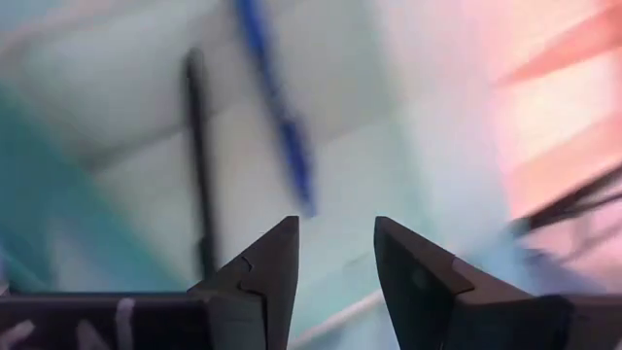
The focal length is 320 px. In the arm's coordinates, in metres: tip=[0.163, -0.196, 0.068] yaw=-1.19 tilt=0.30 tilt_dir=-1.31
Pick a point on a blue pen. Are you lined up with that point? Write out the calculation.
Blue pen: at (288, 125)
Going straight down, the gripper lands at: (287, 158)
Error right in the image ≈ 0.000 m
Error up in the image ≈ 0.019 m
Image right, in the arm's axes = (cos(yaw), sin(yaw)) = (cos(-1.19), sin(-1.19)) = (0.372, -0.928)
Image up, in the arm's axes = (-sin(yaw), cos(yaw)) = (0.928, 0.372)
Move = error right × image right + error up × image up = 0.000 × (0.372, -0.928) + 0.019 × (0.928, 0.372) = (0.018, 0.007) m
New position = tip + move = (0.163, -0.196) + (0.018, 0.007) = (0.181, -0.189) m
Length of the move = √(0.018² + 0.007²) = 0.019 m
Lined up (within 0.02 m)? 0.019 < 0.02, so yes
